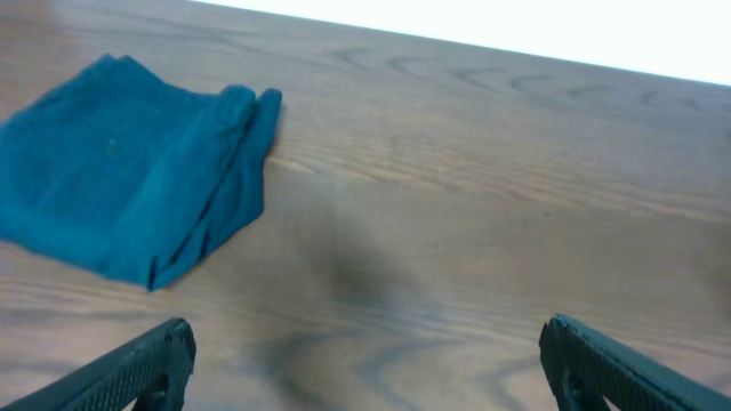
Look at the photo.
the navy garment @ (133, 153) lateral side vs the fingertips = Left.
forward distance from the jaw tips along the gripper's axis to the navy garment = 30.5 cm.
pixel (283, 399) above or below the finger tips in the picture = Below.
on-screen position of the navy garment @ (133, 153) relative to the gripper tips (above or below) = Above.
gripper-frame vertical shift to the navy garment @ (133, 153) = Down: 5.0 cm.
